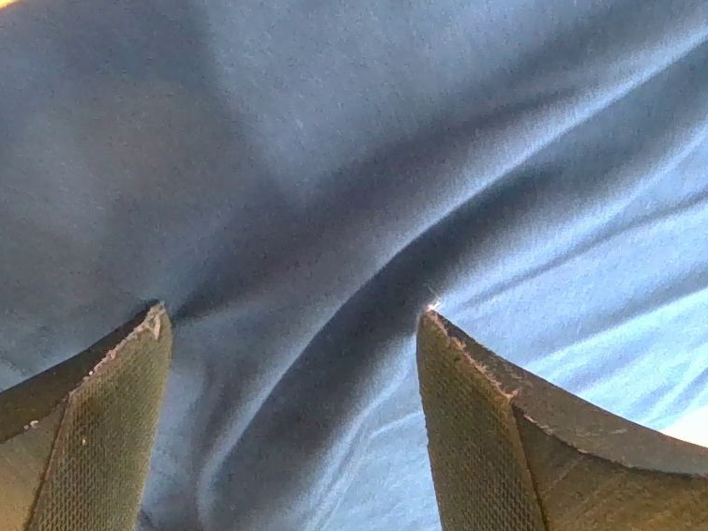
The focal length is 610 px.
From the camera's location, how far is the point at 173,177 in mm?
132

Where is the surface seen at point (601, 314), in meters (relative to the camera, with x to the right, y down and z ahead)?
(0.085, 0.017, 0.221)

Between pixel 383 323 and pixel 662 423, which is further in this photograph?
pixel 662 423

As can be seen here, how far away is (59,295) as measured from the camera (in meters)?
0.14

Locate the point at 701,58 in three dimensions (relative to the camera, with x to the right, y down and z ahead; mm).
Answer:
(89, -53, 163)

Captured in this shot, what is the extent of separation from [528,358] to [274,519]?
0.345ft

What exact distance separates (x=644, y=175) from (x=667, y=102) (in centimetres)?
2.0

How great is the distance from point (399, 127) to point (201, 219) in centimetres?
5.1

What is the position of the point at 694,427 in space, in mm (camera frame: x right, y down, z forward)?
(176, 84, 337)

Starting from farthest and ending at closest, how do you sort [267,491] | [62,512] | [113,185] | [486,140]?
[267,491] → [486,140] → [113,185] → [62,512]

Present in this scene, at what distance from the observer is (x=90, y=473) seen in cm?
8.9

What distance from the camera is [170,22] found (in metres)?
0.11

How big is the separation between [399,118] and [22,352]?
4.29 inches

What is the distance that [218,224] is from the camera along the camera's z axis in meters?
0.14

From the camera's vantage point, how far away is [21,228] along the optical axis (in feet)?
0.42

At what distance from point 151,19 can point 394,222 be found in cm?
7.5

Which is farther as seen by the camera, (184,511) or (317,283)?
(184,511)

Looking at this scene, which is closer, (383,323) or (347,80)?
(347,80)

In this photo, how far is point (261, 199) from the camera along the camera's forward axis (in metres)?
0.14

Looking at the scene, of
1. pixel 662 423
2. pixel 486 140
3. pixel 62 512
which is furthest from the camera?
pixel 662 423

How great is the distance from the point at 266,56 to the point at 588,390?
19.7 centimetres

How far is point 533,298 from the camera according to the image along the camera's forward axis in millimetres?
204

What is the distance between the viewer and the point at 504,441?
0.09 meters
